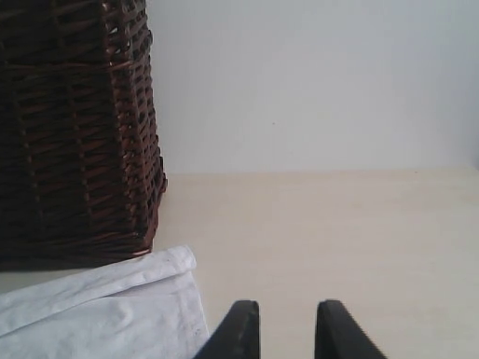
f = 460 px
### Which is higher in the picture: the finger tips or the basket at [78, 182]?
the basket at [78, 182]

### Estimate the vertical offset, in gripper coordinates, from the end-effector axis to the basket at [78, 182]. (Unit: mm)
down: 59 millimeters

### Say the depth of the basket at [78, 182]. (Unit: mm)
432 millimeters

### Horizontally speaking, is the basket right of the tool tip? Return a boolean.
false

